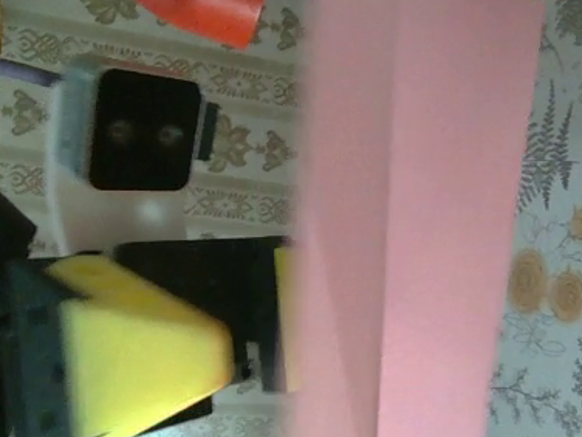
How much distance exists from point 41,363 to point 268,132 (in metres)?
0.601

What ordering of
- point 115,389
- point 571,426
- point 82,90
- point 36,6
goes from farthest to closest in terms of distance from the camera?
point 36,6 > point 571,426 > point 82,90 > point 115,389

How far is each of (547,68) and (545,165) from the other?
0.196 ft

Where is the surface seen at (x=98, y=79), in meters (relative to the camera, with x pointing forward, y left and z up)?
(0.200, 0.059, 0.042)

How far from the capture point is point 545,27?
0.366m

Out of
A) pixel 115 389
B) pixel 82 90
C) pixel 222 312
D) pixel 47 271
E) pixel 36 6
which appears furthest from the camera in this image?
pixel 36 6

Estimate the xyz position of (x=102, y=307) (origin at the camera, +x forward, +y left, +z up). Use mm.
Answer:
(153, 46, -22)

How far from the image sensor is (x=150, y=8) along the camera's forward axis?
45.3cm

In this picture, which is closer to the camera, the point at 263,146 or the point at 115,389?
the point at 115,389

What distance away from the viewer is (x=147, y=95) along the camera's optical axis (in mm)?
213

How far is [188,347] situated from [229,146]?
1.971ft

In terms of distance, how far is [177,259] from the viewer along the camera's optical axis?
0.740ft

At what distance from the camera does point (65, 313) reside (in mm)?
153

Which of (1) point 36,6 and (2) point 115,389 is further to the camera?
(1) point 36,6

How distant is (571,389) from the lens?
297 mm

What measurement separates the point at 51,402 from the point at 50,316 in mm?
22

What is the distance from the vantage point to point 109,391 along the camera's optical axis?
14.9cm

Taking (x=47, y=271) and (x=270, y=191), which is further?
(x=270, y=191)

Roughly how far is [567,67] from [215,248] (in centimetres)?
23.4

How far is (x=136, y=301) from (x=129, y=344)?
0.015m

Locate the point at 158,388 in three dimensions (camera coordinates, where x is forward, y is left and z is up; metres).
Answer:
(0.149, 0.032, -0.042)

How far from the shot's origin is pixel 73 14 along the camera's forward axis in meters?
0.698

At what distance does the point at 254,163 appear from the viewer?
74.5 centimetres
